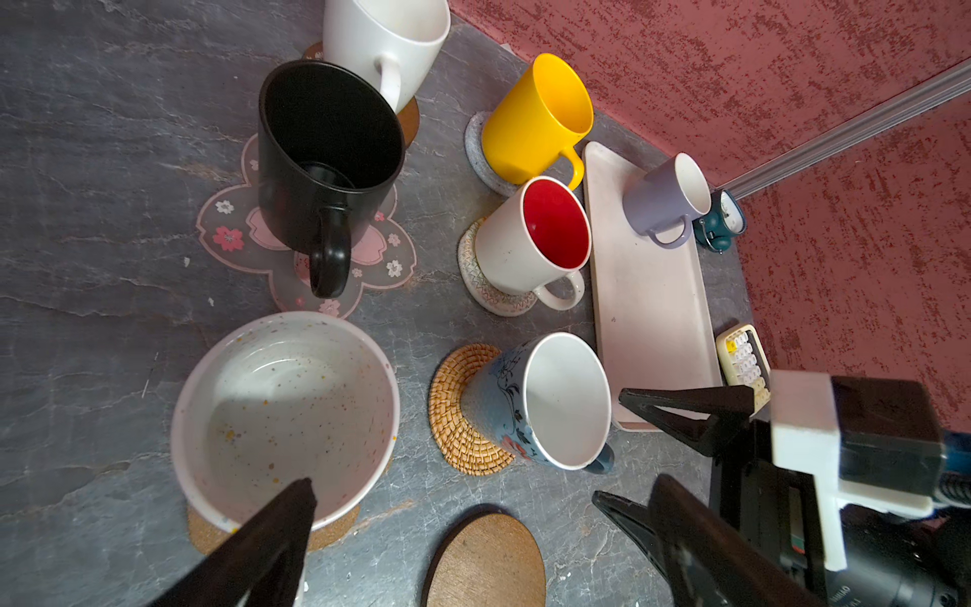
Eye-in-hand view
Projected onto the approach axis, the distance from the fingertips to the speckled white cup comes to 0.111 metres.
